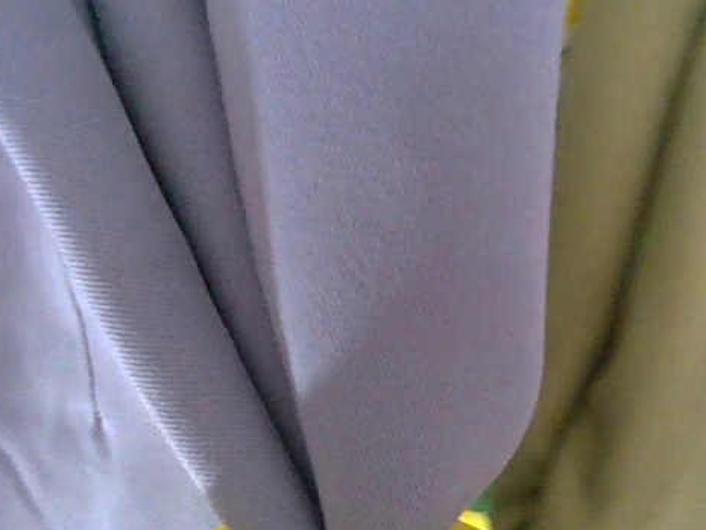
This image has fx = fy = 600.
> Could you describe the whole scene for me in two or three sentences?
Soft, pale lavender-grey fabric fills most of the view, with a fine ribbed texture and long folds running downwards. On the right there is olive or khaki material with a dark crease. Small patches of bright yellow, and a bit of green, peek out at the edges.
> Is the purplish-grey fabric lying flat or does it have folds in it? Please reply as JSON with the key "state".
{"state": "folded"}
> How distant is the surface at <664, 362> from the lavender cloth near <315, 243>, in inches? Just the number.
4.4
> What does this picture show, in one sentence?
It is a close-up of draped lavender-grey fabric next to some olive-tan material.
> what is distance of the lavender cloth near <315, 243> to the camera
[inches] Just the number.
2.3
